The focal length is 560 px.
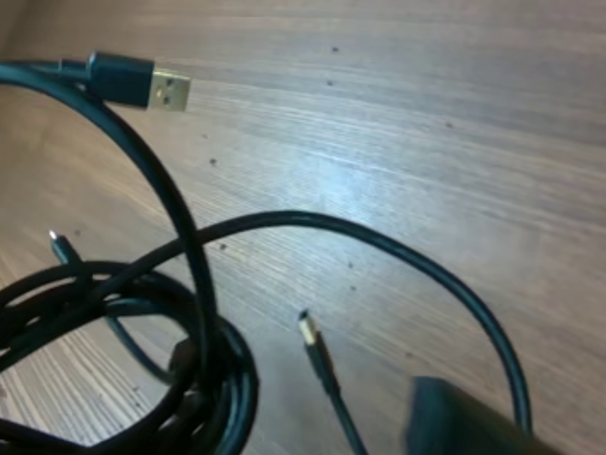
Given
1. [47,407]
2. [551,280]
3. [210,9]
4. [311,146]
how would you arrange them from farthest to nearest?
[210,9]
[47,407]
[311,146]
[551,280]

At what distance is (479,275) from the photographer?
328 mm

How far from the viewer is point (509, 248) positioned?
1.068 feet

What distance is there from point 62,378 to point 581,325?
0.397 metres

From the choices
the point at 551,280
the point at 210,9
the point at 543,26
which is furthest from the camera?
the point at 210,9

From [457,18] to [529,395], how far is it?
240 millimetres

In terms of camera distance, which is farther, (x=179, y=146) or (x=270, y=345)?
(x=179, y=146)

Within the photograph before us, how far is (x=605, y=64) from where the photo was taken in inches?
13.08

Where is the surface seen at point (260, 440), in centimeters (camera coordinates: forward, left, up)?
(36.0, 2.9, -13.5)

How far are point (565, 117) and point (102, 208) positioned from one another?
39.0 centimetres

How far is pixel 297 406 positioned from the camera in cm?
35.6

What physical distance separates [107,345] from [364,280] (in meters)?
0.234

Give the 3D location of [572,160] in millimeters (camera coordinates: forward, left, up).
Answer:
(324, -141, 36)

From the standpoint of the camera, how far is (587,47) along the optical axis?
13.39 inches

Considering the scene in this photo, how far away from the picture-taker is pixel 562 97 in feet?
1.108

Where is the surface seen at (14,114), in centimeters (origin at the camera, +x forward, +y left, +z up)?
(68.9, 38.7, 15.2)

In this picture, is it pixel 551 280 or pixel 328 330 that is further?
pixel 328 330

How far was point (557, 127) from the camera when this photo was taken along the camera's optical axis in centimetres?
33.4

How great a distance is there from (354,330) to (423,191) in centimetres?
9.6

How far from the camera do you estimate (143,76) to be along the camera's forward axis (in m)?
0.156

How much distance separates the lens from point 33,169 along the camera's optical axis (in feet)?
2.021

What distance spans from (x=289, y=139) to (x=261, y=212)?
6.3cm

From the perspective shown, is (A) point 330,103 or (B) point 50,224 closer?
(A) point 330,103
